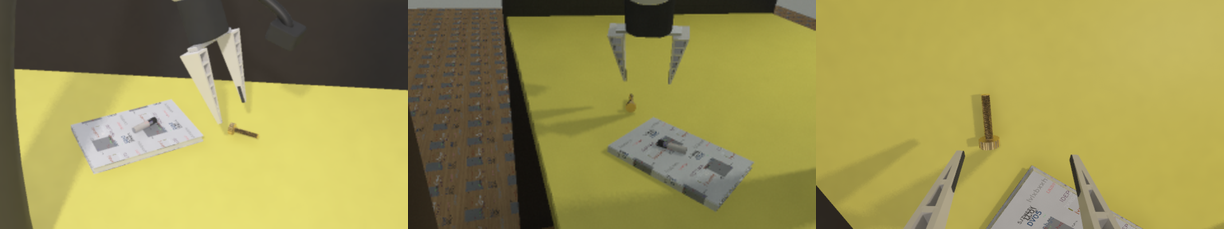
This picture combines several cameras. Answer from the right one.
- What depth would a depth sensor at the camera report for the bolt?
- 18.1 cm.
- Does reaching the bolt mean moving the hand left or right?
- Left.
